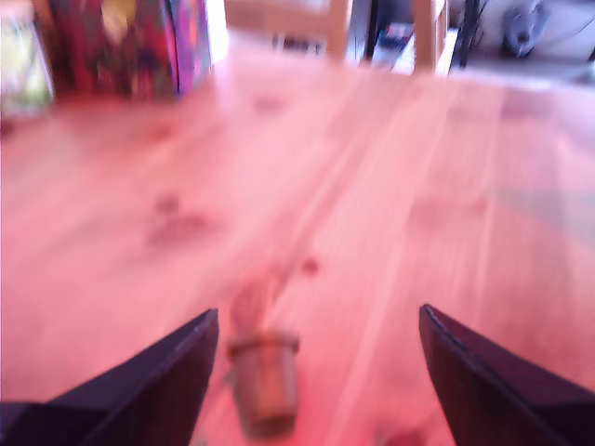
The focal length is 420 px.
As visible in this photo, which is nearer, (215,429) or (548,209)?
(215,429)

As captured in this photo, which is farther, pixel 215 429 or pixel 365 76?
pixel 365 76

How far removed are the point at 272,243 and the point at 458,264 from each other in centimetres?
10.6

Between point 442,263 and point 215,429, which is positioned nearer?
point 215,429

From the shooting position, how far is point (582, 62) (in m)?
2.93

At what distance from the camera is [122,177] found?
0.30m

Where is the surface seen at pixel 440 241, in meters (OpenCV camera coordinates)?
(0.084, 0.009, 0.251)

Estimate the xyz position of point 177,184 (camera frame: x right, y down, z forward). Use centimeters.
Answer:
(-8.7, -3.0, 29.6)

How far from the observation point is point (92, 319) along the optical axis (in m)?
0.20

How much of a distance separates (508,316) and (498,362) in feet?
0.44

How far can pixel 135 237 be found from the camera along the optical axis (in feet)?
0.82

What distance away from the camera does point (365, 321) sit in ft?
0.67

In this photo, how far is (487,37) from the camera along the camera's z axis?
3082mm

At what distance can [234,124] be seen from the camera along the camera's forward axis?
14.60 inches

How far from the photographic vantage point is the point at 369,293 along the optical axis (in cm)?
21.8

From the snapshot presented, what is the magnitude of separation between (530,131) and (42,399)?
1.287 ft

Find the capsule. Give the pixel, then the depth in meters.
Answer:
(264,381), 0.156 meters

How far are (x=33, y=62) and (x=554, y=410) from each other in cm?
43.6
